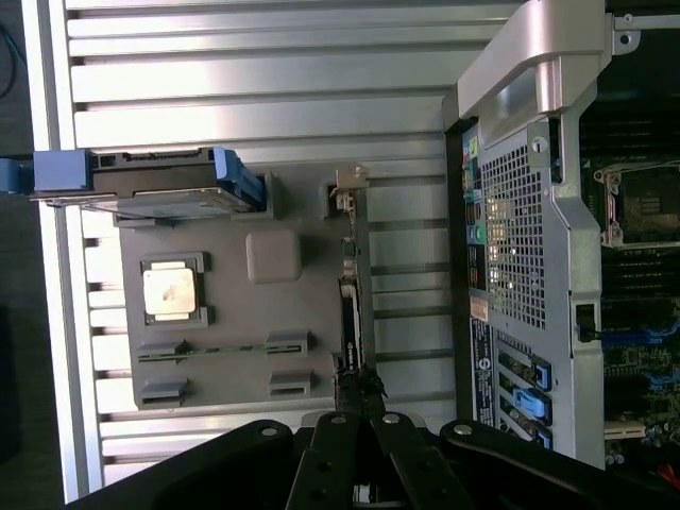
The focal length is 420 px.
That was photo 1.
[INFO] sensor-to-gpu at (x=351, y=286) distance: 30.1 centimetres.
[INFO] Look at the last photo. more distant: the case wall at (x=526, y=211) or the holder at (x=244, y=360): The holder.
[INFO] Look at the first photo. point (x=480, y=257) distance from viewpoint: 33.4 centimetres.
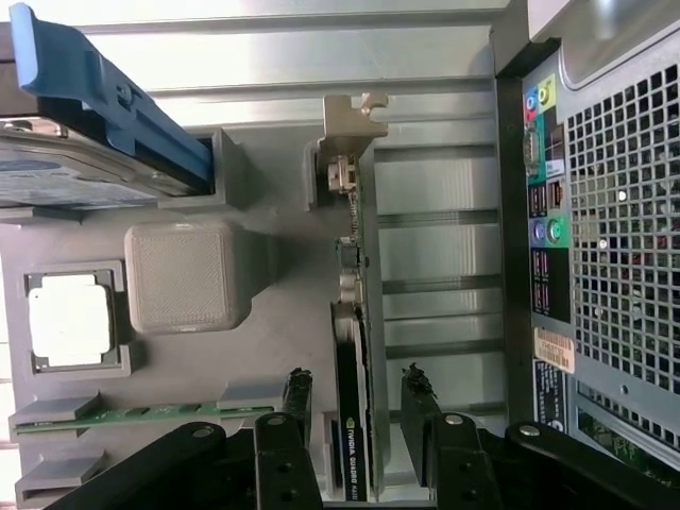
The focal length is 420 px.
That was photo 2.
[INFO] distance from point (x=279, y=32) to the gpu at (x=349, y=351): 19.2 centimetres.
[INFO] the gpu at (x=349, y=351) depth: 17.1 centimetres.
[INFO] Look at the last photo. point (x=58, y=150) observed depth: 11.3 centimetres.
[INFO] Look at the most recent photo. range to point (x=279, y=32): 24.6 centimetres.
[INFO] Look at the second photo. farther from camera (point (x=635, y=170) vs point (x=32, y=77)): Point (x=635, y=170).
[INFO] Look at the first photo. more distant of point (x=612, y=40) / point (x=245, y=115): Point (x=245, y=115).
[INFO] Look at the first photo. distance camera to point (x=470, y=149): 34.2 centimetres.
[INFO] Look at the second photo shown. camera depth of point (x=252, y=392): 23.3 centimetres.
